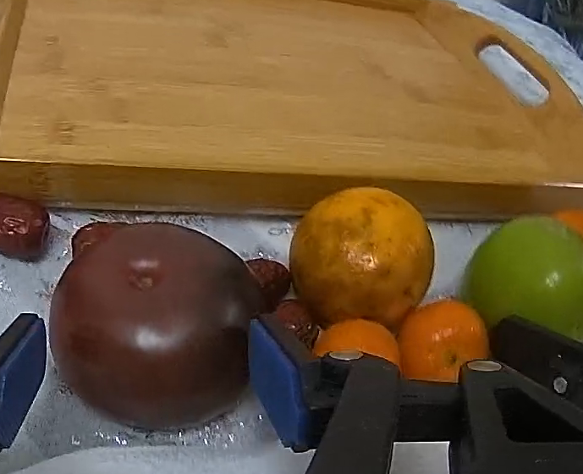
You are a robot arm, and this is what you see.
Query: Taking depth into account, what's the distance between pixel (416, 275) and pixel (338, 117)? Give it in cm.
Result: 13.2cm
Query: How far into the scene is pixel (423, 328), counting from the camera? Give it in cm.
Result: 21.6cm
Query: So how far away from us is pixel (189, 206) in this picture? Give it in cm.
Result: 24.4cm
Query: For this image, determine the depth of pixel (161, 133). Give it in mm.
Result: 271mm
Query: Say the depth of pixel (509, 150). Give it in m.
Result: 0.348m
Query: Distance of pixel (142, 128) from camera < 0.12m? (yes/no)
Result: no
